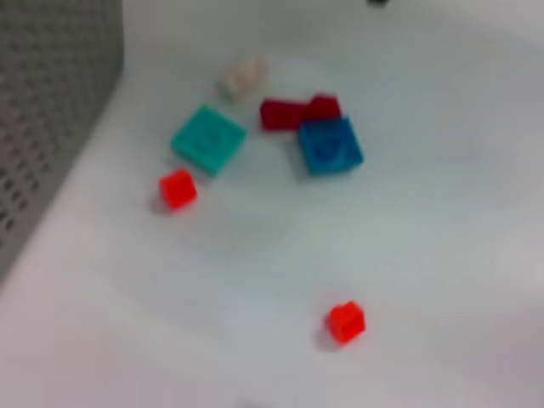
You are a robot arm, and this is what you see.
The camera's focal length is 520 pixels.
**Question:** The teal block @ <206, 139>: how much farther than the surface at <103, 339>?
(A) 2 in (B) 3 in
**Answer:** (A) 2 in

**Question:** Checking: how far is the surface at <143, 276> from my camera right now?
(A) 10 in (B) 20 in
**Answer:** (A) 10 in

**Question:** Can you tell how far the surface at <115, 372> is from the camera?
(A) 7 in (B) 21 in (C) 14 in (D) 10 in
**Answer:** (D) 10 in

